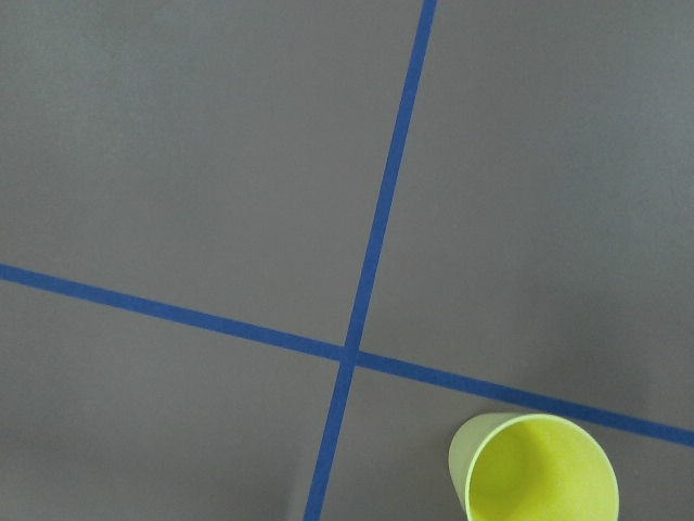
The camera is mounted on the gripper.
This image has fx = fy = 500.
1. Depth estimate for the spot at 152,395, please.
It's 32.9 centimetres away.
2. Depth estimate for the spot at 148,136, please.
It's 35.7 centimetres away.
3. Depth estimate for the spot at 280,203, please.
It's 35.2 centimetres away.
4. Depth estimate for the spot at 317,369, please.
It's 33.5 centimetres away.
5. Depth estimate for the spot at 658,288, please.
It's 35.0 centimetres away.
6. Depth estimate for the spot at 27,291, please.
It's 33.7 centimetres away.
